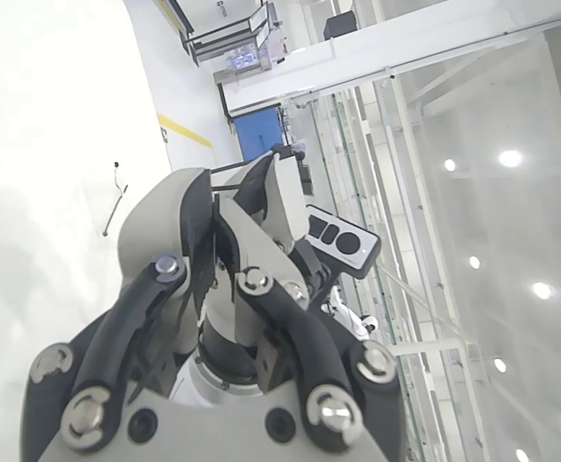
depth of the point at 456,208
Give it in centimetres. The point at 456,208 has a depth from the camera of 405.6 cm.
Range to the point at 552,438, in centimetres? The distance from the camera to the point at 552,438 is 358.4 cm.
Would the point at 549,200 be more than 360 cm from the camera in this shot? Nope.
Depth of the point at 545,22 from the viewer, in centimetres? The distance from the camera to the point at 545,22 is 217.1 cm.
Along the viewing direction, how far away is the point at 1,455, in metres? The point at 1,455 appears at a camera distance of 0.192 m.
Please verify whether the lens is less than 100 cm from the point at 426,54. Nope.
